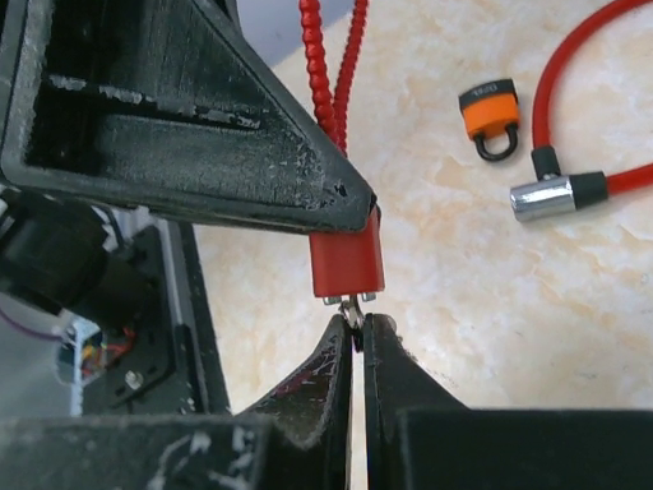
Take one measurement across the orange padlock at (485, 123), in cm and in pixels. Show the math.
Real size ≈ 4.2 cm
Edge pixels: (466, 128), (519, 115)
Size in the image = sqrt((519 - 466)^2 + (128 - 115)^2) = 55 px
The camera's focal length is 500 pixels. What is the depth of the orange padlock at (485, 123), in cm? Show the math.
Distance from the camera = focal length * real size / size in the image = 500 * 4.2 / 55 = 38.2 cm
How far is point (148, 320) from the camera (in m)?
0.460
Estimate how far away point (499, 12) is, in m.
0.484
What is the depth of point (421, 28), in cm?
52.6
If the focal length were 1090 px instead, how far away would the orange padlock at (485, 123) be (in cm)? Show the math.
Distance from the camera = focal length * real size / size in the image = 1090 * 4.2 / 55 = 83.2 cm
